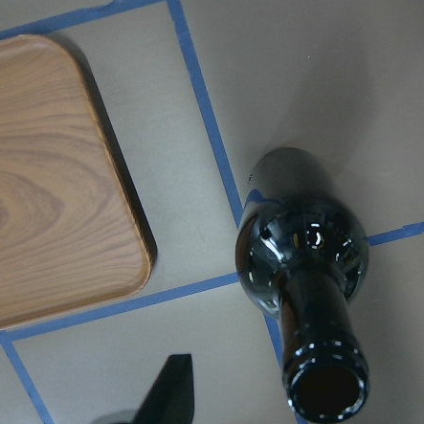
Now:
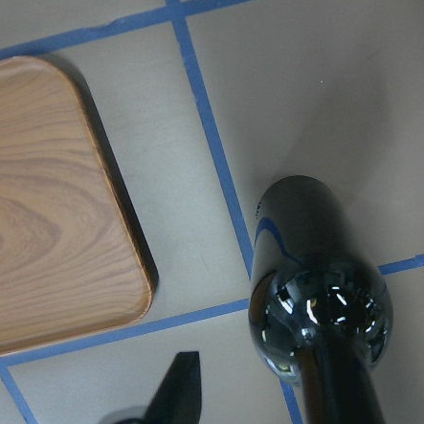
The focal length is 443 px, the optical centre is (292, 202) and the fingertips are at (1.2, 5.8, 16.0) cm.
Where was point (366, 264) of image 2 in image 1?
[346, 209]
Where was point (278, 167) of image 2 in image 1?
[269, 138]
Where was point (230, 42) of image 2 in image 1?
[221, 20]
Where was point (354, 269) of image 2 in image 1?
[334, 211]
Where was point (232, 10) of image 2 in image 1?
out of view
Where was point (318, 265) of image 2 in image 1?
[298, 205]
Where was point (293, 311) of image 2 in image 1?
[275, 248]
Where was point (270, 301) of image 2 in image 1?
[253, 243]
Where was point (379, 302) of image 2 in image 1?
[357, 245]
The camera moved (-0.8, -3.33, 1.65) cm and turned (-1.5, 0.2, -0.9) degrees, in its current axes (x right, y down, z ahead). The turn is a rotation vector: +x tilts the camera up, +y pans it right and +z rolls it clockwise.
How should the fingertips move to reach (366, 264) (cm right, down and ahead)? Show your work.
In image 1: (346, 209)
Lens distortion: small
With the camera's turn undone = (346, 209) rotated by (1.5, -0.2, 0.9) degrees = (344, 198)
Parallax in y = 198 - 264 = -66 px
Pixels from centre = 198 - 202 = -4 px
Depth = (focal length * move down - pixels from centre * move ahead) / parallax = (443 * (-3.33) - (-4) * 1.65) / (-66) = (-1475.19 - (-6.6)) / (-66) = -1468.59 / (-66) = 22.3 cm
Right of the camera = (x - centre x) * depth / focal length = (366 - 292) * 22.3 / 443 = 3.7 cm
Down from the camera = (y - centre y) * depth / focal length = (264 - 202) * 22.3 / 443 = 3.1 cm
Offset = (right, down, depth) - fingertips = (3.7, 3.1, 22.3) - (1.2, 5.8, 16.0) = (2.5, -2.7, 6.3) cm
Between the fingers? no
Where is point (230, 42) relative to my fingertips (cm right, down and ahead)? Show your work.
In image 1: (221, 20)
Lens distortion: small
With the camera's turn undone = (221, 20) rotated by (1.5, -0.2, 0.9) degrees = (222, 5)
Parallax in y = 5 - 42 = -37 px
Pixels from centre = 5 - 202 = -197 px
Depth = (focal length * move down - pixels from centre * move ahead) / parallax = (443 * (-3.33) - (-197) * 1.65) / (-37) = (-1475.19 - (-325.05)) / (-37) = -1150.14 / (-37) = 31.1 cm
Right of the camera = (x - centre x) * depth / focal length = (230 - 292) * 31.1 / 443 = -4.4 cm
Down from the camera = (y - centre y) * depth / focal length = (42 - 202) * 31.1 / 443 = -11.2 cm
Offset = (right, down, depth) - fingertips = (-4.4, -11.2, 31.1) - (1.2, 5.8, 16.0) = (-5.6, -17.0, 15.1) cm
Between the fingers? no
